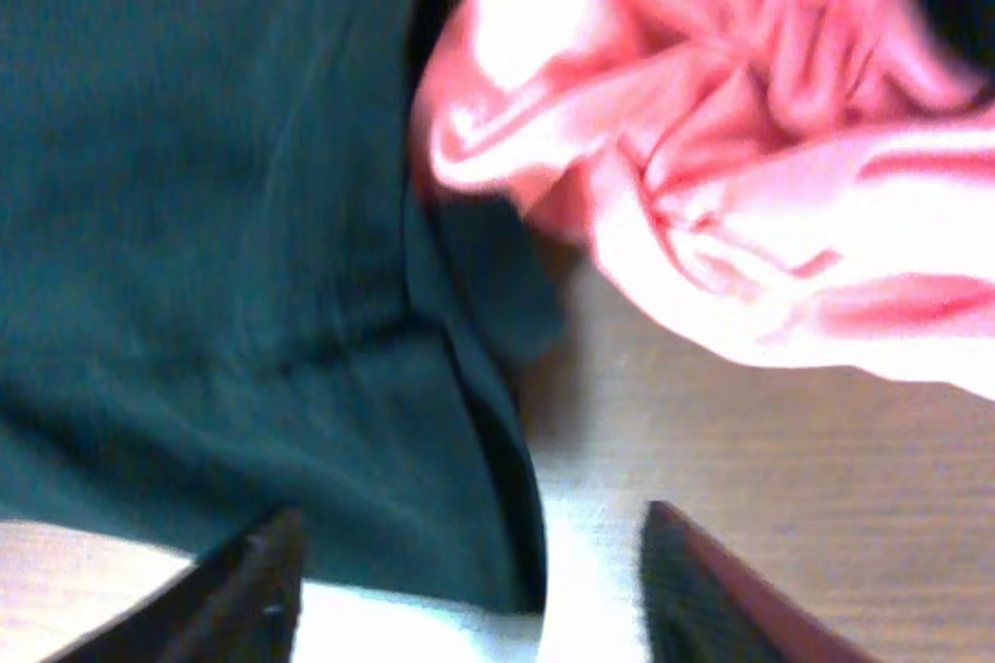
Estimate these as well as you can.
- Would the dark cloth at <203, 332> be on the left or right hand side of a person facing the camera head-on?
- right
- If the goal is to get the garment at <796, 177> farther from the photo's vertical midline, should I tap its right or left side?
- left
- If I pad the canvas so the dark cloth at <203, 332> ends up centred, which side needs no padding, right or left?
- right
